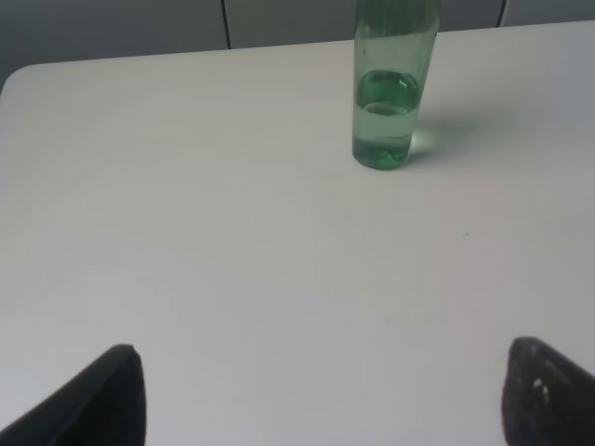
A straight line from the spot at (x=114, y=151) to the bottle at (x=390, y=93) would be 10.5in long.
Between the spot at (x=439, y=362) and the bottle at (x=390, y=93), the one that comes first in depth is the spot at (x=439, y=362).
Seen from the camera, the spot at (x=328, y=60) lies at a depth of 25.3in.
The distance between the lens and the spot at (x=150, y=85) is 24.5in.
In the comparison between the spot at (x=179, y=62) and the spot at (x=82, y=166), the closer to the camera is the spot at (x=82, y=166).
Measured from the camera, the spot at (x=114, y=151) is 21.5in away.
Along the camera's viewing axis, the spot at (x=583, y=98) is 22.6in out.
Measured point to point, the spot at (x=150, y=85) and the spot at (x=583, y=98) are 17.8in apart.
